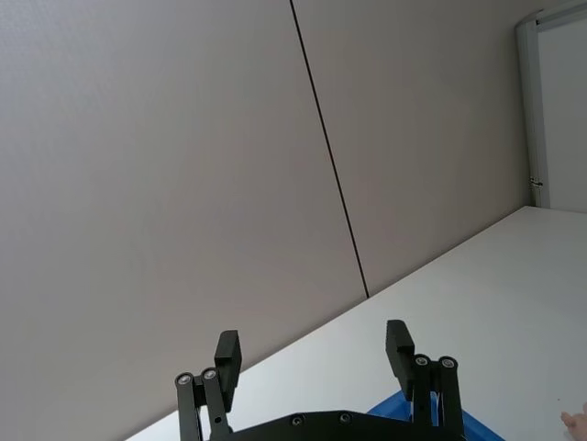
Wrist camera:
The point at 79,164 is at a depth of 40.2 centimeters.
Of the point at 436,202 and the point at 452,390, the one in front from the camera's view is the point at 452,390.
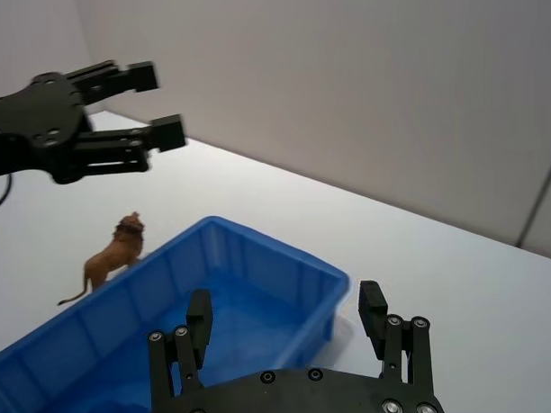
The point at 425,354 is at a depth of 12.8 centimeters.
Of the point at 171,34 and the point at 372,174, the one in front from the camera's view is the point at 372,174.
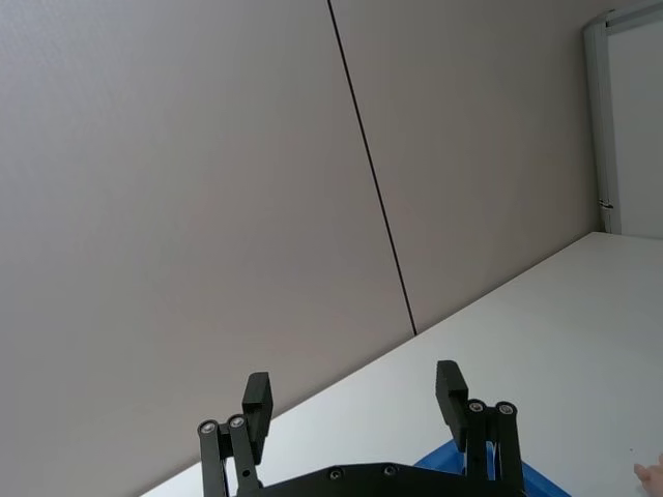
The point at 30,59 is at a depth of 36.8 centimeters.
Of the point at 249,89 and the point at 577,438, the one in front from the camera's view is the point at 577,438.
